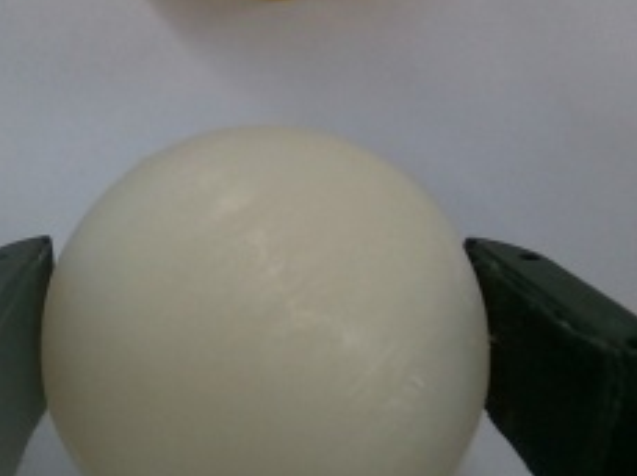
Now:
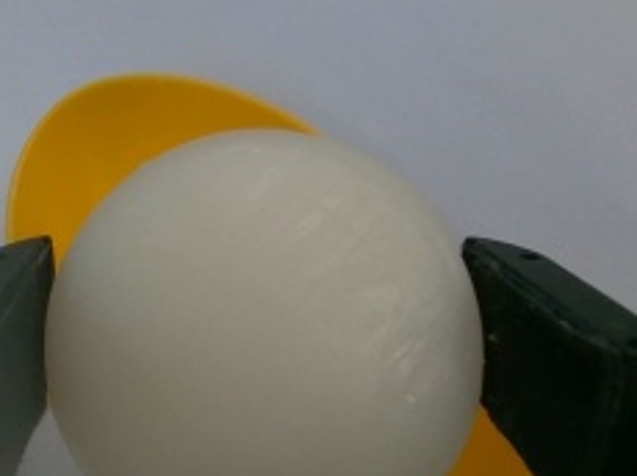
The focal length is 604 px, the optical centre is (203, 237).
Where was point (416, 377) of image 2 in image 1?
moved
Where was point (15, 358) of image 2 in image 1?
on the gripper
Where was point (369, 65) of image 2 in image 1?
out of view
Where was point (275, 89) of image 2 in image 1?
out of view
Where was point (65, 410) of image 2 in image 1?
on the gripper
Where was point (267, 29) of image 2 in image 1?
out of view
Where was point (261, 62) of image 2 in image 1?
out of view
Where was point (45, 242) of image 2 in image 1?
on the gripper
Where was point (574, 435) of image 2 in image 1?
on the gripper
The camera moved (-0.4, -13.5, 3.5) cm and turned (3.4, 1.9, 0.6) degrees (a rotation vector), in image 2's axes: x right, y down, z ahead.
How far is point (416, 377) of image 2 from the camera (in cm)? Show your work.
Match in image 1: it moved, so can't triangulate
Estimated depth: about 7.5 cm
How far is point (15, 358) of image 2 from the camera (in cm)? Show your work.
Match in image 1: it moves with the camera, so can't triangulate
Estimated depth: about 7.8 cm
